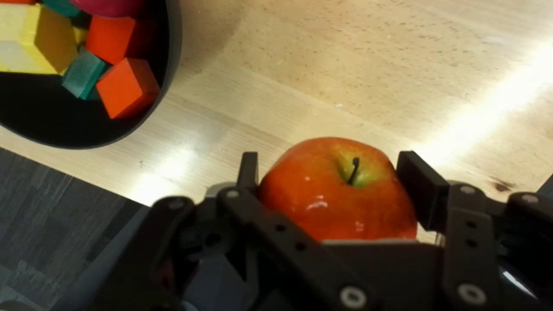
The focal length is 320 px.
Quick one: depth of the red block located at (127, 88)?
21.6 centimeters
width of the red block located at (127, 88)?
4.2 centimeters
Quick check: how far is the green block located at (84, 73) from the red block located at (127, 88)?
3.9 centimeters
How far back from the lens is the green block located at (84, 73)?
22.5 centimeters
